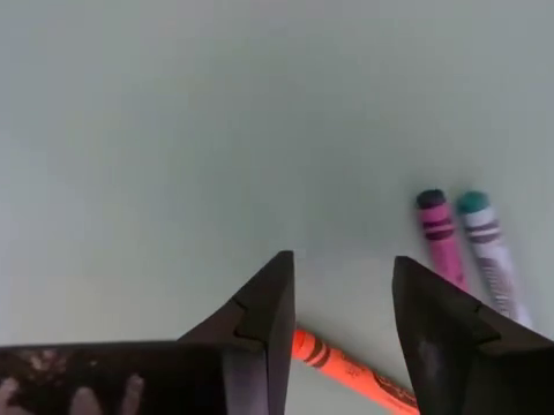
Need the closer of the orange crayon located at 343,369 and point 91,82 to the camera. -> point 91,82
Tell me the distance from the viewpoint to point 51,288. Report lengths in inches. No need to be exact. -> 5
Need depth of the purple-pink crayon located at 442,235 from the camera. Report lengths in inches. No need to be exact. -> 5
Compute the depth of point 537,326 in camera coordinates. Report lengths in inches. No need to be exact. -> 5
